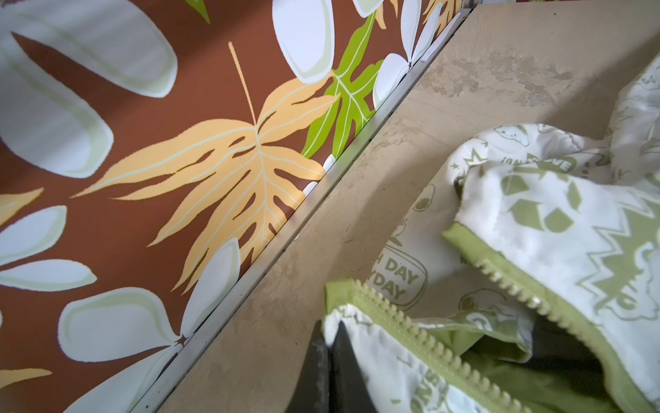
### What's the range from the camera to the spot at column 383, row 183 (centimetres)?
Somewhere near 27.3 cm.

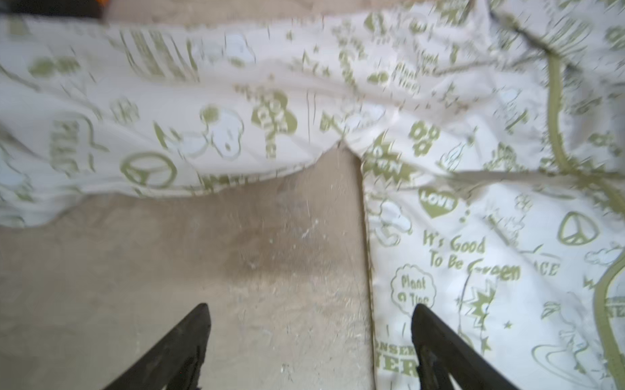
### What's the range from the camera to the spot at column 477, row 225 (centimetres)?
Somewhere near 19.4 cm.

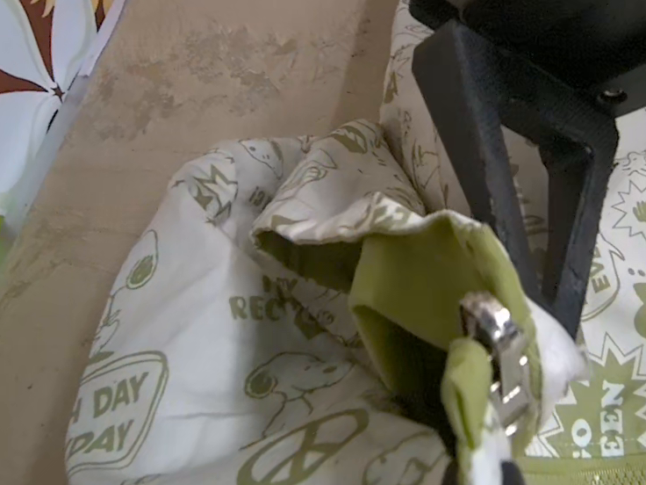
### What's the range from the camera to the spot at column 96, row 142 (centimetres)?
Somewhere near 48.0 cm.

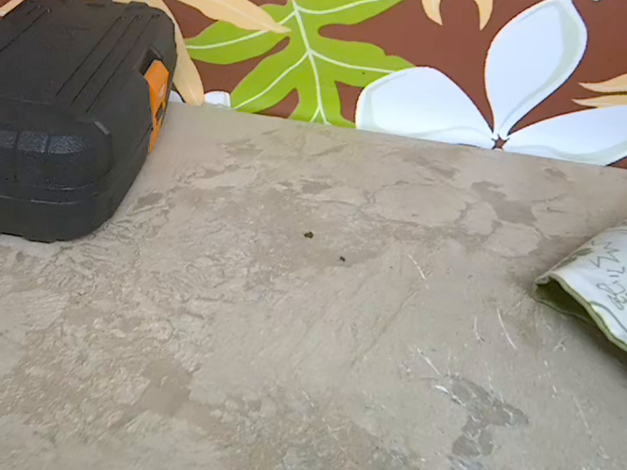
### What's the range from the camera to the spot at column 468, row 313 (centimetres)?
Somewhere near 34.6 cm.

